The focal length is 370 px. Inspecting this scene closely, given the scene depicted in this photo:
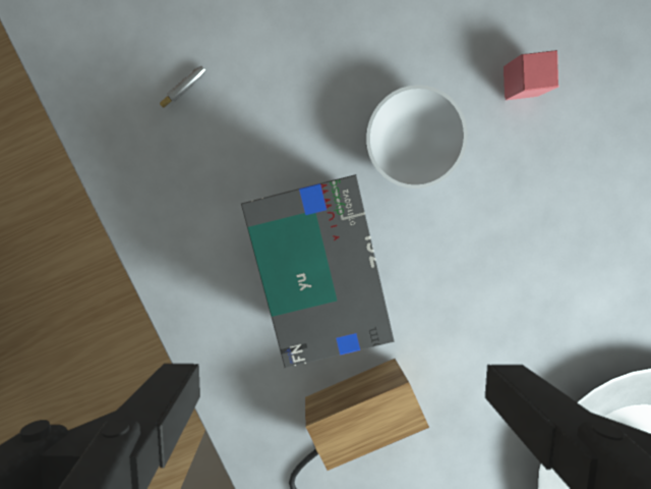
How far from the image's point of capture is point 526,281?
363 mm

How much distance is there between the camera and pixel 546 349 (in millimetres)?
372

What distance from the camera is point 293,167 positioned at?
33.6cm

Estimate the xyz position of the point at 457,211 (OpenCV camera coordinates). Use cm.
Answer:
(12.1, -3.1, 35.1)

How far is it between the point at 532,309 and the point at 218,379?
12.25 inches

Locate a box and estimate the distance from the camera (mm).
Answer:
(318, 271), 254 mm

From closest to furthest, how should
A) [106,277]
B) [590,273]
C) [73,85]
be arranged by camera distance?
1. [73,85]
2. [590,273]
3. [106,277]

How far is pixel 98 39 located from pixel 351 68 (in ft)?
0.739

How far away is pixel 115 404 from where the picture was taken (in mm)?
1097

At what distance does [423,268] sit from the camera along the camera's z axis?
0.355 m

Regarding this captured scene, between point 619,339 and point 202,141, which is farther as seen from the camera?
point 619,339

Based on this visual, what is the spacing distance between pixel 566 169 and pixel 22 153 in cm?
127.6

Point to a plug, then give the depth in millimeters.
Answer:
[183,86], 313 millimeters

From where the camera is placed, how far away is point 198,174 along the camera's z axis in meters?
0.331

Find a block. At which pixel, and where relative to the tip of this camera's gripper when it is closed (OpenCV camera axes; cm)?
(363,414), offset (2.7, 10.7, 21.5)

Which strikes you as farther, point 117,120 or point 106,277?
point 106,277

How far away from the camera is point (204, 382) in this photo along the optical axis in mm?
354

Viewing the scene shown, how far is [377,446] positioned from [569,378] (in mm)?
206

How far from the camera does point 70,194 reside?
101.7cm

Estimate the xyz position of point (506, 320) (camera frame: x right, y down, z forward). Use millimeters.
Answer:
(172, 73, 366)
